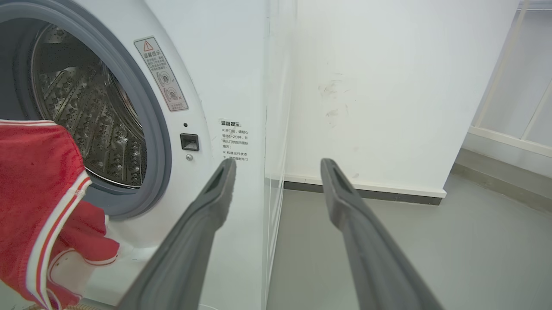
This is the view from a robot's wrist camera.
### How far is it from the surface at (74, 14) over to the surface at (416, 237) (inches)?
40.3 in

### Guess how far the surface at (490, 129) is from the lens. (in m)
1.168 m

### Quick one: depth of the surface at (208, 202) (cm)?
8.5 cm

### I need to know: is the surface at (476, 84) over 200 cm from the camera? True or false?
false

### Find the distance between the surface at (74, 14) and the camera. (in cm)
22.1 cm

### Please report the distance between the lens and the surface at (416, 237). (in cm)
76.0 cm

